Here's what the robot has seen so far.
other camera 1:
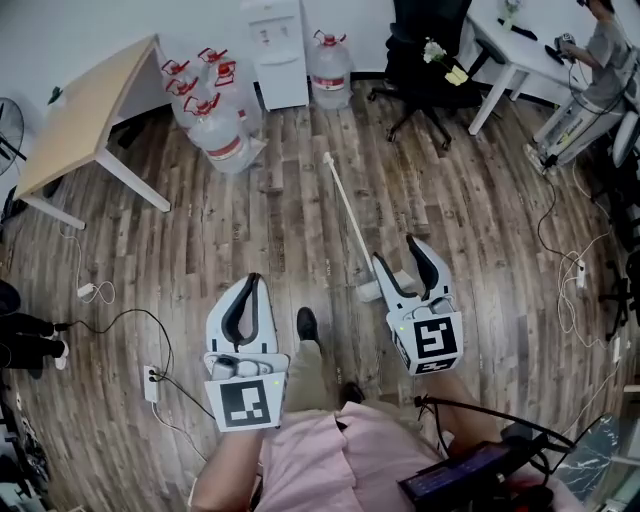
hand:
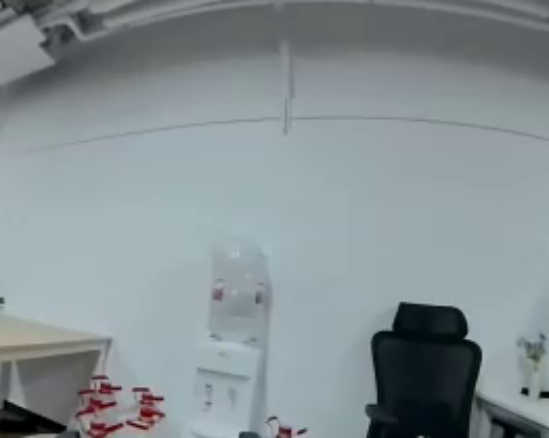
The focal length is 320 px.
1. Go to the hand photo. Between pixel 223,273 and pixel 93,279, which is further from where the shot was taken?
pixel 93,279
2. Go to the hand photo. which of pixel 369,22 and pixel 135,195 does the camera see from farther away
pixel 369,22
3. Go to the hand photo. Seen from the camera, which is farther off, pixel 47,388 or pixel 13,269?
pixel 13,269
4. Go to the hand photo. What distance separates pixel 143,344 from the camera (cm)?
155cm
